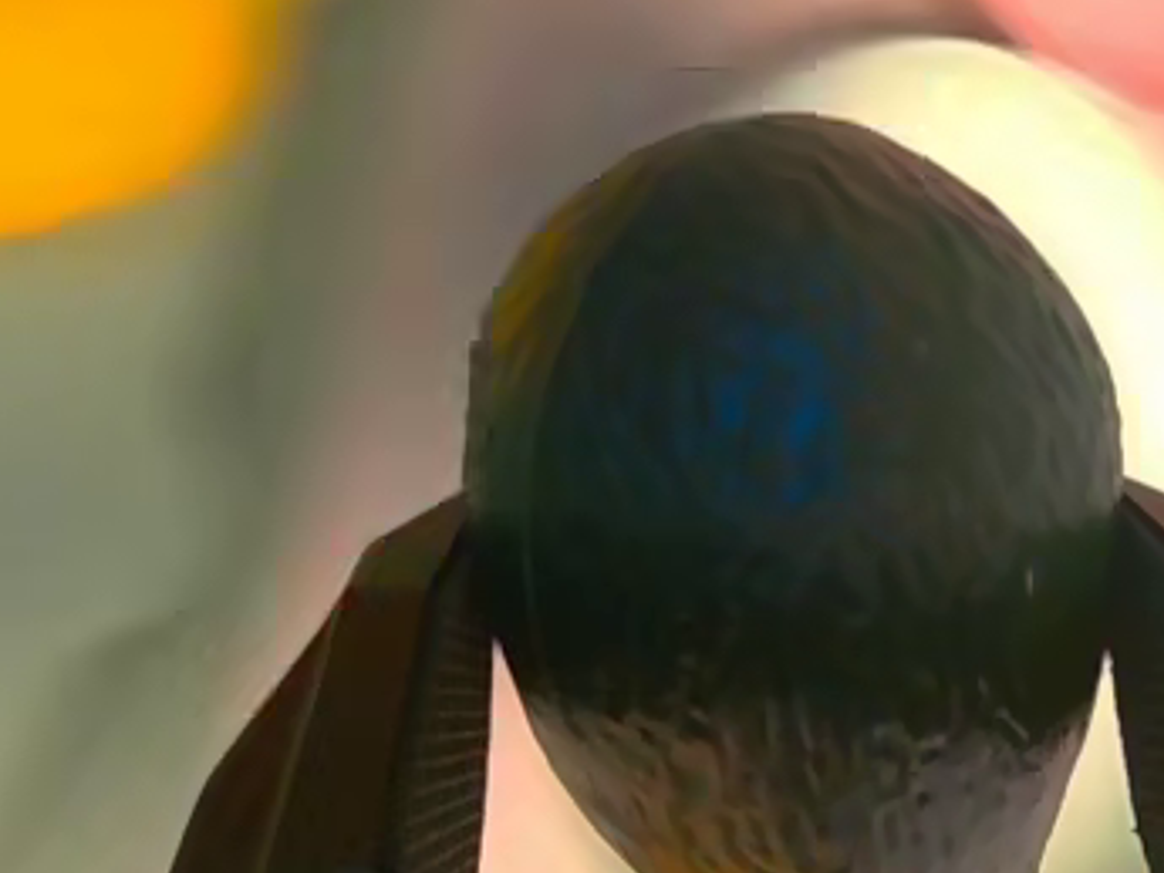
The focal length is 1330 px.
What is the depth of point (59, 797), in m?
0.185
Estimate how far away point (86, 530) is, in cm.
18.5
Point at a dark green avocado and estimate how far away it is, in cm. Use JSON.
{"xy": [794, 423], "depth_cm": 9.5}
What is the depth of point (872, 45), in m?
0.246
